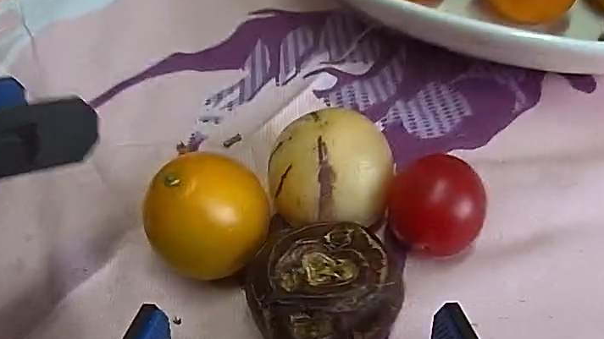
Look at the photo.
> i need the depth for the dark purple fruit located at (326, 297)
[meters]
Maybe 0.127 m.
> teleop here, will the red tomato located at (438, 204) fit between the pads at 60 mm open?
Yes
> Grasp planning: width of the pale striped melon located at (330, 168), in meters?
I'd estimate 0.037 m.
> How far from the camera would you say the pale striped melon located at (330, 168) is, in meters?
It's about 0.146 m away.
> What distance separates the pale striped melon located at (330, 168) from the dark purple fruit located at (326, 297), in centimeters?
Around 3.8 cm, point to point.
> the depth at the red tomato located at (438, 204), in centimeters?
Roughly 14.1 cm from the viewpoint.
